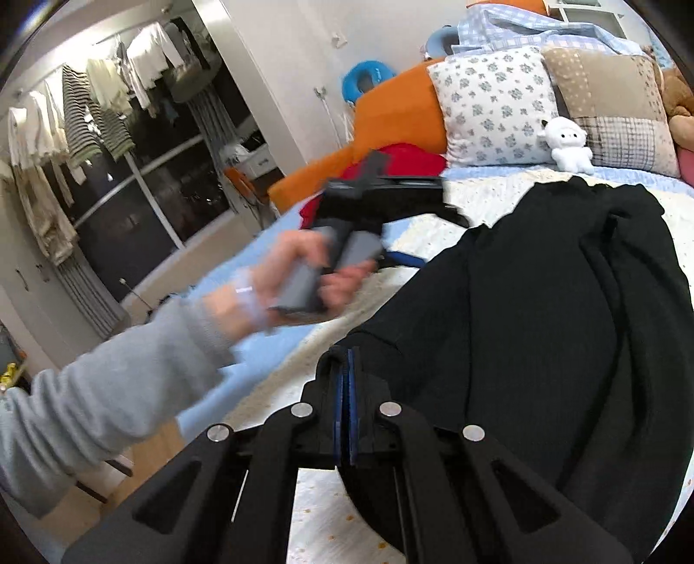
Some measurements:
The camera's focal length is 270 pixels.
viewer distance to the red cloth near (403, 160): 0.810 m
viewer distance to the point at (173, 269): 2.158 m
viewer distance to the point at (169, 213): 2.073 m
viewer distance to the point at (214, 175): 2.288 m
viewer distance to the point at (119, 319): 1.793 m
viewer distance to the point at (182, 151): 1.970 m
